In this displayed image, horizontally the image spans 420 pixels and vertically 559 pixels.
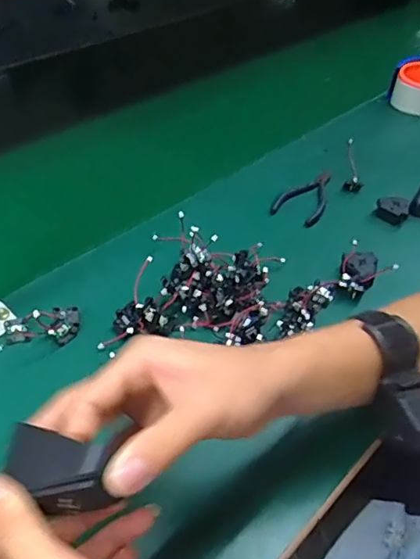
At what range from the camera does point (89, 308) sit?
0.498 meters

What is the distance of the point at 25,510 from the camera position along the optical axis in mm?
249

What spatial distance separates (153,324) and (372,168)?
377 millimetres

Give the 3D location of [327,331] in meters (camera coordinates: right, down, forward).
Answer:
(0.077, 0.034, 0.348)

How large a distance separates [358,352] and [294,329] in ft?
0.469

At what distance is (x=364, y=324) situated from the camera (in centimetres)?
35.9

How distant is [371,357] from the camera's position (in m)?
0.343

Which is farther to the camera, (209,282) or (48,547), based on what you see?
(209,282)

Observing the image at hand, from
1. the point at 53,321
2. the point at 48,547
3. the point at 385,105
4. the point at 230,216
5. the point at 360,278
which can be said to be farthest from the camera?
the point at 385,105

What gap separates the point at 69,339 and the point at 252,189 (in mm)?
323

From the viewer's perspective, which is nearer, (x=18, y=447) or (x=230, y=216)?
(x=18, y=447)

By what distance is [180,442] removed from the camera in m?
0.266

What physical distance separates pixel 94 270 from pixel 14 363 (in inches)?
4.80

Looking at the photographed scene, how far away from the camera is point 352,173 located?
673mm

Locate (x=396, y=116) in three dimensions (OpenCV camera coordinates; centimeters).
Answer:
(30.6, -26.6, 86.9)

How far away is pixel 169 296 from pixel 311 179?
11.50 inches

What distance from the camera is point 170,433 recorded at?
10.53 inches

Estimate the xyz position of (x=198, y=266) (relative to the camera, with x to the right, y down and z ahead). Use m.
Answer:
(-0.011, -0.013, 0.518)

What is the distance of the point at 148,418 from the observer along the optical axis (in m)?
0.334

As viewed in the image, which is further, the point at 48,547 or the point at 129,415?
the point at 129,415

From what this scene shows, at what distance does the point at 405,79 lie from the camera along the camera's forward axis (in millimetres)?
854

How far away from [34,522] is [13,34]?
3.420ft

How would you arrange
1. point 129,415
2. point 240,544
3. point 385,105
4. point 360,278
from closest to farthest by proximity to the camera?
point 129,415 → point 240,544 → point 360,278 → point 385,105
